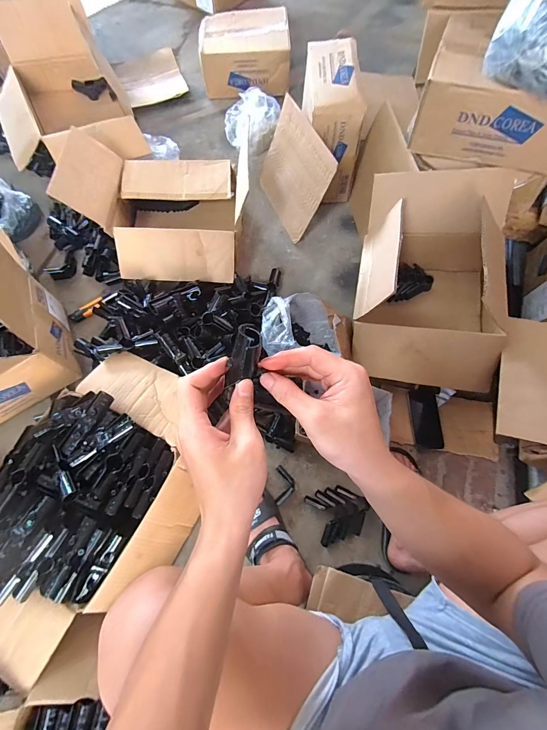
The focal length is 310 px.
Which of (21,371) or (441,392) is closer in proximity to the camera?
(21,371)

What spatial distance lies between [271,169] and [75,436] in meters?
0.970

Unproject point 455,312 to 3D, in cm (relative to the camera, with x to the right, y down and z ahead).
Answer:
(49.7, -14.5, 85.0)

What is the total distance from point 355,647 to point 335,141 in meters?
1.096

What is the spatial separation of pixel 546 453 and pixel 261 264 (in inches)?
32.35

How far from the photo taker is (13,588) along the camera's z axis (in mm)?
523

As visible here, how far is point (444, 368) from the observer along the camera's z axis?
710 mm

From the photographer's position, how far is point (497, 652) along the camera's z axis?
0.389 meters

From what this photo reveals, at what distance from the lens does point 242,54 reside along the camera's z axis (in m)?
1.139

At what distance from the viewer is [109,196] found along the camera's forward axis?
84.0 centimetres

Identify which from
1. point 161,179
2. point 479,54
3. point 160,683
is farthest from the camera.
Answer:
point 161,179

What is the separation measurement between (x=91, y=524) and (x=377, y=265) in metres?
0.789

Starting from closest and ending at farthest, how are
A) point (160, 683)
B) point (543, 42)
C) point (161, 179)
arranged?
point (160, 683)
point (543, 42)
point (161, 179)

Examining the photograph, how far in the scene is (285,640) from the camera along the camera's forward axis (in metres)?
0.394

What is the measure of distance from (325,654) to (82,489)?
485mm

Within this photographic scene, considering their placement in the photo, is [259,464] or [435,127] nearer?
[259,464]

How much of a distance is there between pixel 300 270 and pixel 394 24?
1.512 m

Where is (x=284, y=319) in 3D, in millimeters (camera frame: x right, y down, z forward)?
(28, -110, 753)

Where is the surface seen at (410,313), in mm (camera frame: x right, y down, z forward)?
(385, -143, 875)

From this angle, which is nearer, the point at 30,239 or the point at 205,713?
the point at 205,713

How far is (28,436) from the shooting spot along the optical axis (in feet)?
2.068

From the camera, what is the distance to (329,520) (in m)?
0.703

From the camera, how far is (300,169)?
2.967 ft
